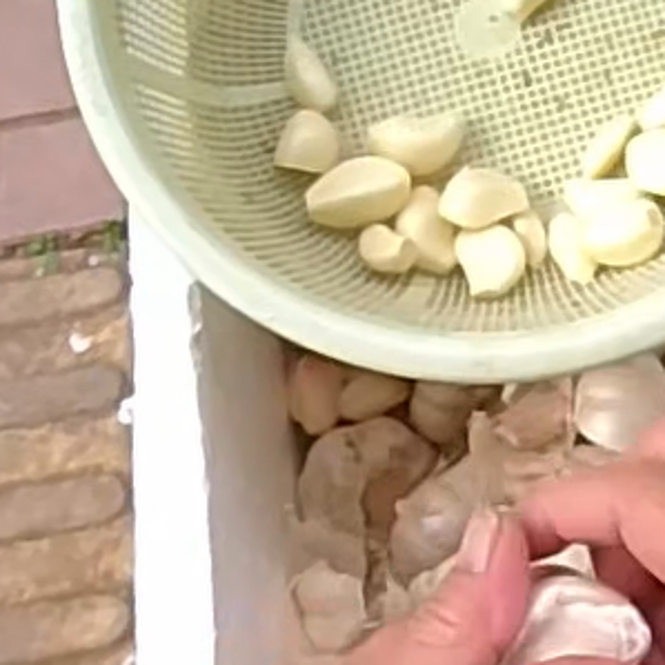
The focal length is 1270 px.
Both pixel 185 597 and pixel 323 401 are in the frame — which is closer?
pixel 185 597

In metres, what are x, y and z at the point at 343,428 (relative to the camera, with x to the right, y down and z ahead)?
(0.005, 0.036, 0.496)

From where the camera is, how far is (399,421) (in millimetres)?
499

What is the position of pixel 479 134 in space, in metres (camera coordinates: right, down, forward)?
(0.053, -0.071, 0.452)

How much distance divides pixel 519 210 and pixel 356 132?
0.066m

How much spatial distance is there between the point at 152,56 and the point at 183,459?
14.0 cm

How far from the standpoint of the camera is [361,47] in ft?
1.516

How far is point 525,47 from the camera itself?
0.455 meters

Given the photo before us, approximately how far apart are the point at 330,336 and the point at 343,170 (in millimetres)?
90

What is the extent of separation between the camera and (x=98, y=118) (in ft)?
1.267

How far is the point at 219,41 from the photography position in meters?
0.457

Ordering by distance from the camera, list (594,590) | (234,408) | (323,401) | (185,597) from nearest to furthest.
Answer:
1. (594,590)
2. (185,597)
3. (234,408)
4. (323,401)

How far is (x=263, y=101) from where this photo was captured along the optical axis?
1.522 feet

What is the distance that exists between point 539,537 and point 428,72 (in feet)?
0.729

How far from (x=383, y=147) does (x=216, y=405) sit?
11.0 cm

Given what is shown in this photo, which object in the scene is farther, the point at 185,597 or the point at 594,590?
the point at 185,597

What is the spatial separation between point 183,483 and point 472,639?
0.139m

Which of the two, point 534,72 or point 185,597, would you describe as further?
point 534,72

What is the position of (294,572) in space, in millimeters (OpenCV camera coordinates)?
(-12, 83, 460)

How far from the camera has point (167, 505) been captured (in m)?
0.388

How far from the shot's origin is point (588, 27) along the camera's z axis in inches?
17.84

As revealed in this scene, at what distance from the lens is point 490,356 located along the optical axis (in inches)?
14.41

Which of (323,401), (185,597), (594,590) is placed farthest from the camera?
(323,401)
